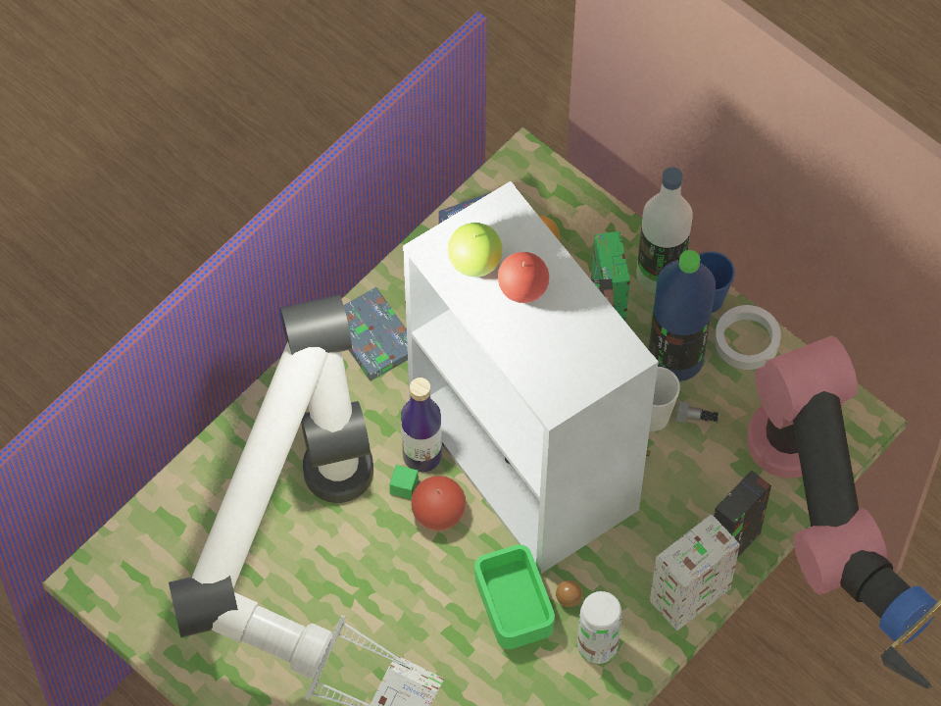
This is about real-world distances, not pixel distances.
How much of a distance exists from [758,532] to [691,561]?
22.2 cm

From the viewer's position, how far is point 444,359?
13.720 ft

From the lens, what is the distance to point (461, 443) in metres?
4.386

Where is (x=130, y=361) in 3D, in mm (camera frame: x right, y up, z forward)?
(-507, -12, 4268)

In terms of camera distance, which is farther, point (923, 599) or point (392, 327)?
point (392, 327)

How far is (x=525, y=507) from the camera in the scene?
4336 mm

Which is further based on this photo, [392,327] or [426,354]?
[392,327]

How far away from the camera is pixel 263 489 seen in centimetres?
411.2

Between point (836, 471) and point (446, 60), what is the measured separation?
3.045 feet

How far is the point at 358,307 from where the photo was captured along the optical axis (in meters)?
4.483

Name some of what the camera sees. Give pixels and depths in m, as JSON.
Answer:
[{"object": "box", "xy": [375, 334], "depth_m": 4.461}]

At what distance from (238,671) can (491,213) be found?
2.596 feet

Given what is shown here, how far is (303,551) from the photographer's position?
4316 millimetres

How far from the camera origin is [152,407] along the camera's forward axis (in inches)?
174.77

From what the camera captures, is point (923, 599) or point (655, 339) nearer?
point (923, 599)

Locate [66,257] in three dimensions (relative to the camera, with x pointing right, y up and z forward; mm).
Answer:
(-778, 184, 5502)

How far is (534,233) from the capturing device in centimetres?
400.2

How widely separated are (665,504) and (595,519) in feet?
0.480
